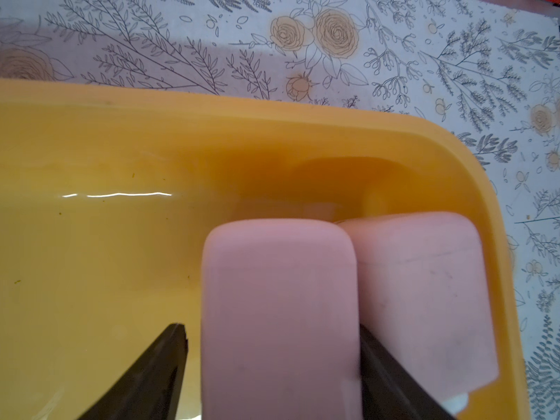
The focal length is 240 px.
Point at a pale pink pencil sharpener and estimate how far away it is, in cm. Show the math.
Position in the image: (279, 302)
Edges: (201, 319), (358, 319)
Apparent size = 358 - 201 = 157 px
Real size ≈ 5.1 cm
Distance from the camera = focal length * real size / apparent size = 240 * 5.1 / 157 = 7.8 cm
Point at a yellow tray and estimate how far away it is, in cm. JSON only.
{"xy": [62, 279], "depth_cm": 13.0}
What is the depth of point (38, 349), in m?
0.125
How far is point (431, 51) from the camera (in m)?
0.206
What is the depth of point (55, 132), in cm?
8.8
